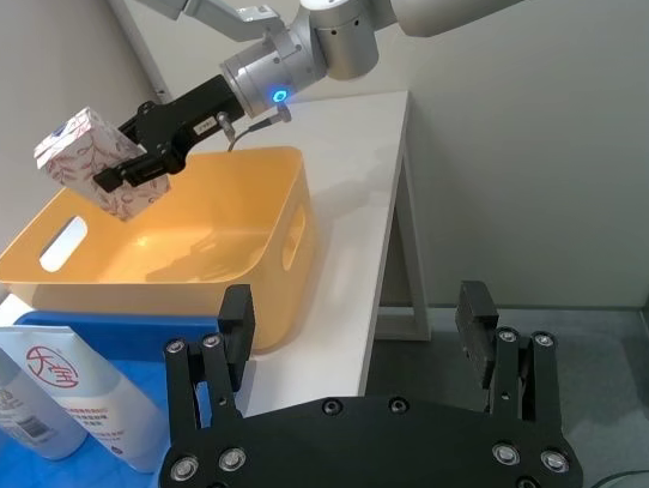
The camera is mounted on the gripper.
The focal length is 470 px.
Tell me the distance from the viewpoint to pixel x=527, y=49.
28 in.
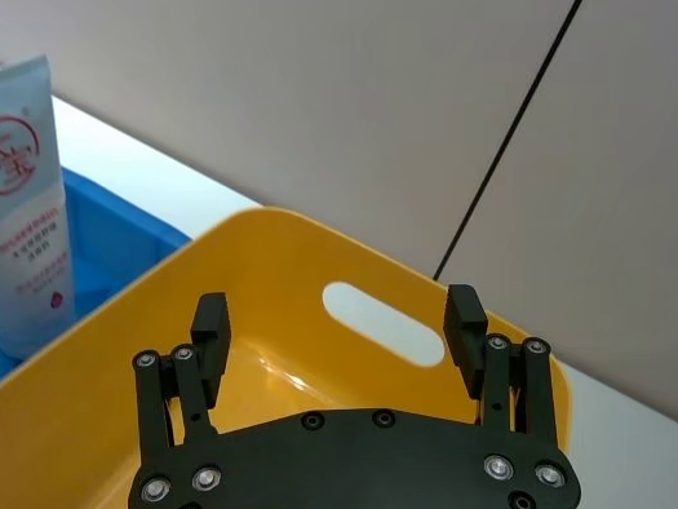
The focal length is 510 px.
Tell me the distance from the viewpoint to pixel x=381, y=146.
14 in.
